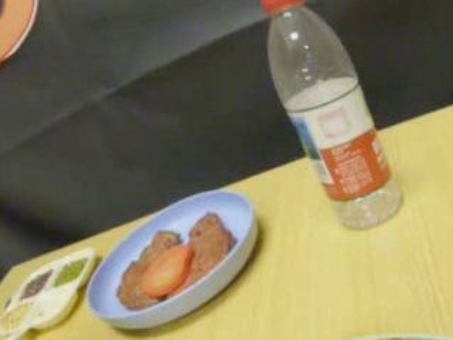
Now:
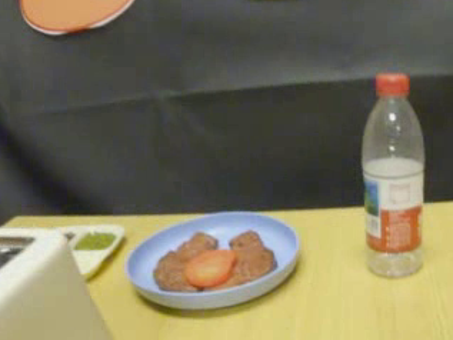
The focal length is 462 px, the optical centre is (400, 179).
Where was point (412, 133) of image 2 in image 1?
[329, 46]
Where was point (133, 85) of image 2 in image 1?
[66, 94]
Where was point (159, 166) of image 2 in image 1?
[122, 167]
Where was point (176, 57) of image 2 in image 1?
[96, 52]
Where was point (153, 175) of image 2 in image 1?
[121, 177]
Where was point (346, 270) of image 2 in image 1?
[317, 231]
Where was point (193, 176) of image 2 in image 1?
[159, 166]
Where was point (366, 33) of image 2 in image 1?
out of view
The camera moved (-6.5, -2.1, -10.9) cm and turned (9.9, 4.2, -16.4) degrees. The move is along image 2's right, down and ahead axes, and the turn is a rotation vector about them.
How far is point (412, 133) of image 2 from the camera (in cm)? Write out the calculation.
In image 1: (329, 46)
Lens distortion: too large to triangulate
Estimated depth ≈ 44.3 cm
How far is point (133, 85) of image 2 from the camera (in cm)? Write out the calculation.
In image 1: (66, 94)
Lens distortion: too large to triangulate
Estimated depth ≈ 68.4 cm
